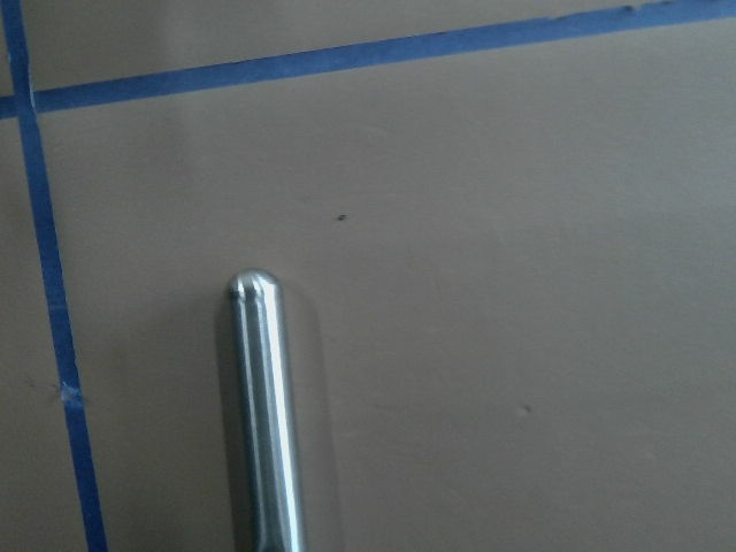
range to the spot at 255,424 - 228 millimetres
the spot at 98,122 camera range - 238 millimetres
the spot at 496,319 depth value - 231 millimetres
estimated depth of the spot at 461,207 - 228 millimetres
